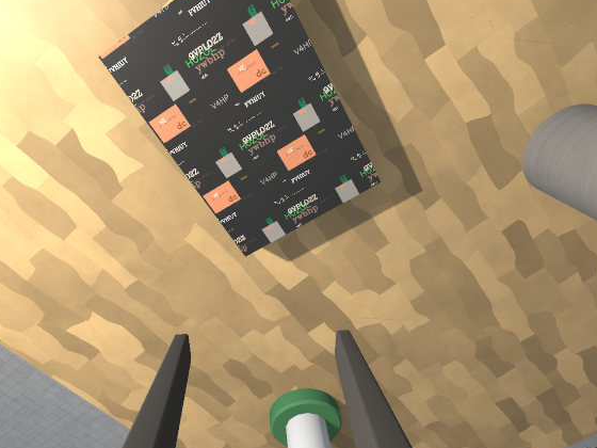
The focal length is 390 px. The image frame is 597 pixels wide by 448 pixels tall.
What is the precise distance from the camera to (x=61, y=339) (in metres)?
0.41

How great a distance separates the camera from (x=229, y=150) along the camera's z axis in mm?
312

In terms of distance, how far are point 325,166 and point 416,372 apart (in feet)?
1.01

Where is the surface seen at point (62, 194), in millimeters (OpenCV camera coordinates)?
(-221, -27, 343)

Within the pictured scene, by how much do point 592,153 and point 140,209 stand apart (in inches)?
14.69

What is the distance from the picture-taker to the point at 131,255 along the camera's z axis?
0.38 metres

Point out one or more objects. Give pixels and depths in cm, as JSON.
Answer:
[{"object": "book", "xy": [243, 106], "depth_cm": 29.8}]

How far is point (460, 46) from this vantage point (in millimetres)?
336

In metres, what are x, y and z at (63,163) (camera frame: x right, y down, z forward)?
(-0.212, -0.054, 0.331)

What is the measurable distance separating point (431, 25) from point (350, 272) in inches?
9.27

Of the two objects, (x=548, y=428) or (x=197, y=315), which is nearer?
(x=197, y=315)

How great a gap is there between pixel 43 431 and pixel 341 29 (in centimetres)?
222.2

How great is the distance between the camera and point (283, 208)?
0.34 metres

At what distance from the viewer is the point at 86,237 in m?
0.36

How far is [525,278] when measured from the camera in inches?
17.75

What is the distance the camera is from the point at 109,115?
0.32 metres

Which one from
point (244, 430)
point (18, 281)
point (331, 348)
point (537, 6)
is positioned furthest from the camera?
point (244, 430)

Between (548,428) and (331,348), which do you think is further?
(548,428)
